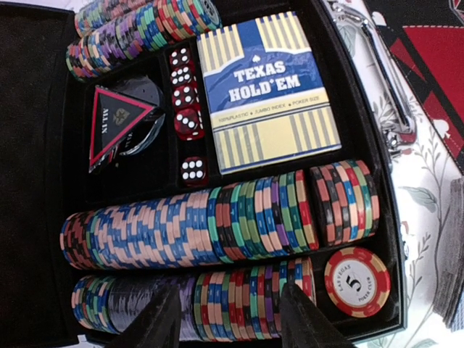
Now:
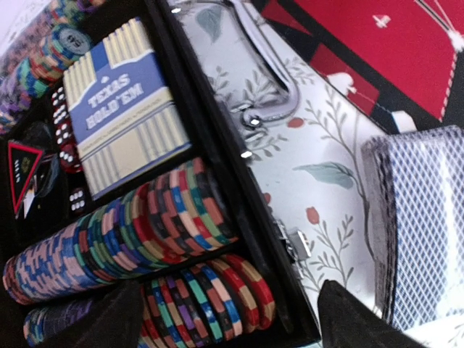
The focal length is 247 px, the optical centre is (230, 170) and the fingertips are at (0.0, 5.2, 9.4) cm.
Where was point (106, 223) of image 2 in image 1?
[261, 201]
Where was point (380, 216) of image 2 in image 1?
[458, 237]
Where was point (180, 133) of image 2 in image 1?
[334, 133]
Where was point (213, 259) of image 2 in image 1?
[338, 251]
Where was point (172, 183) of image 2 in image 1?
[342, 176]
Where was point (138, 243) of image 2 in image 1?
[298, 226]
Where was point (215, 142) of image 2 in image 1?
[378, 152]
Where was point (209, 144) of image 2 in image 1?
[375, 152]
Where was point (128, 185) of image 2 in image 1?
[270, 168]
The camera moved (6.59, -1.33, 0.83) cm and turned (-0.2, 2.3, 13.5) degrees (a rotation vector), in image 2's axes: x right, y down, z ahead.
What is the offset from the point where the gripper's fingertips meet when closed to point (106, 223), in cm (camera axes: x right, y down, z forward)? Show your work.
In image 1: (261, 201)
Lens distortion: too large to triangulate
Depth by eye ≈ 9.7 cm
Right of the camera ≈ -5.4 cm
Down from the camera ≈ 2.3 cm
Offset = (right, down, depth) - fingertips = (-5.4, 2.3, 9.7) - (0.0, 5.2, 9.4) = (-5.4, -2.9, 0.3) cm
Between the fingers? no
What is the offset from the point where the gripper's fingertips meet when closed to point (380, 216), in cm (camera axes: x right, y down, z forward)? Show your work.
In image 1: (458, 237)
Lens distortion: too large to triangulate
Depth by eye ≈ 9.2 cm
Right of the camera ≈ 6.5 cm
Down from the camera ≈ 2.0 cm
Offset = (right, down, depth) - fingertips = (6.5, 2.0, 9.2) - (0.0, 5.2, 9.4) = (6.5, -3.2, -0.2) cm
Between the fingers? no
